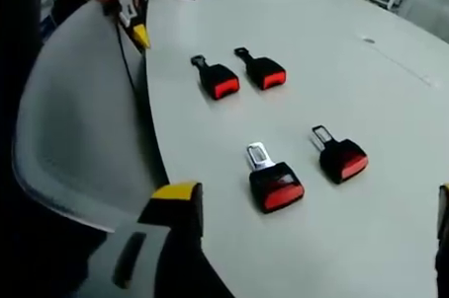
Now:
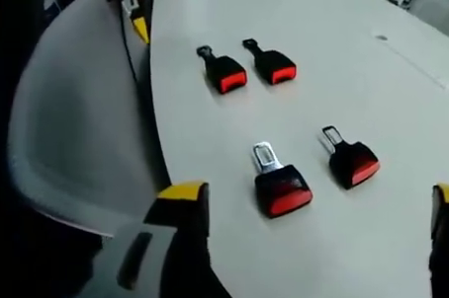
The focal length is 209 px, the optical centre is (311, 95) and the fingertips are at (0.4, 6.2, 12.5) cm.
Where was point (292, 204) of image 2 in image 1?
[285, 199]
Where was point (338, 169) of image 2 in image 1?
[328, 165]
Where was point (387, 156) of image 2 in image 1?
[374, 153]
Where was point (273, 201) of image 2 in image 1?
[267, 197]
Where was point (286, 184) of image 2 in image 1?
[279, 180]
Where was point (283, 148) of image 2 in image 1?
[275, 147]
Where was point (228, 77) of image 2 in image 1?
[222, 84]
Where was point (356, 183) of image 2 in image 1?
[346, 177]
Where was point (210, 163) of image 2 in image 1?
[206, 163]
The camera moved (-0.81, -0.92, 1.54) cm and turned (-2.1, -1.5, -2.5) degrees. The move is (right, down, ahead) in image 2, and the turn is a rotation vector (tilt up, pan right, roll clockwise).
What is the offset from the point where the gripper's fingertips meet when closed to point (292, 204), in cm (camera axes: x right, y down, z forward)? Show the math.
In image 1: (285, 199)
Lens distortion: too large to triangulate
Depth ≈ 18.8 cm
Right of the camera ≈ -1.9 cm
Down from the camera ≈ 10.9 cm
Offset = (right, down, depth) - fingertips = (-1.9, 10.9, 18.8) - (0.4, 6.2, 12.5) = (-2.3, 4.7, 6.3) cm
Between the fingers? no
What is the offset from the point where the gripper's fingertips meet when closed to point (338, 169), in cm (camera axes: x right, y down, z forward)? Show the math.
In image 1: (328, 165)
Lens distortion: too large to triangulate
Depth ≈ 23.3 cm
Right of the camera ≈ 3.2 cm
Down from the camera ≈ 8.6 cm
Offset = (right, down, depth) - fingertips = (3.2, 8.6, 23.3) - (0.4, 6.2, 12.5) = (2.8, 2.4, 10.8) cm
Between the fingers? no
